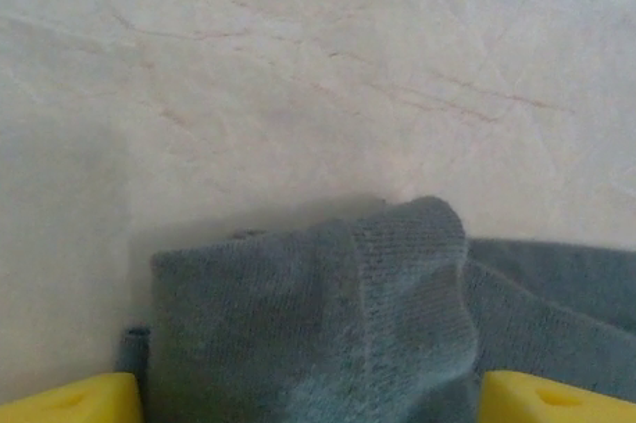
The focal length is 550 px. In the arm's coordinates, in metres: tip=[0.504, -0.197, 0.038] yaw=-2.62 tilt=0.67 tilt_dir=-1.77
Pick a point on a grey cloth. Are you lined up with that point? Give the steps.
Grey cloth: at (322, 352)
Where the gripper would land if it went straight down: (318, 395)
Error right in the picture ≈ -0.004 m
Error up in the picture ≈ 0.011 m
Picture right, in the arm's axes = (cos(yaw), sin(yaw)) = (cos(-2.62), sin(-2.62)) = (-0.867, -0.498)
Picture up, in the arm's axes = (-sin(yaw), cos(yaw)) = (0.498, -0.867)
Move = error right × picture right + error up × picture up = -0.004 × (-0.867, -0.498) + 0.011 × (0.498, -0.867) = (0.009, -0.008) m
New position = tip + move = (0.504, -0.197) + (0.009, -0.008) = (0.513, -0.205) m
Distance to move = √(0.009² + (-0.008)²) = 0.012 m
Lined up (within 0.02 m)? 0.012 < 0.02, so yes
